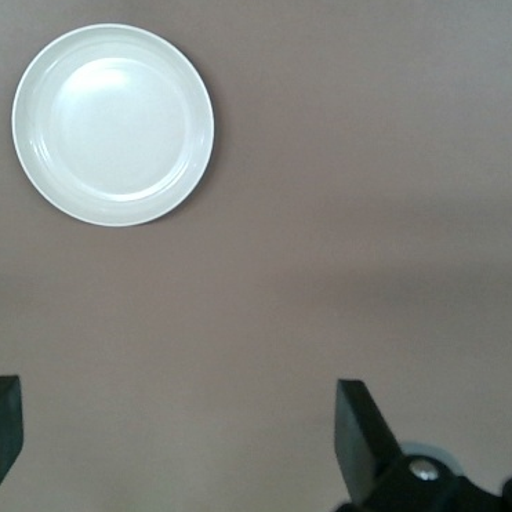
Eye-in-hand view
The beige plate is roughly 200 millimetres across.
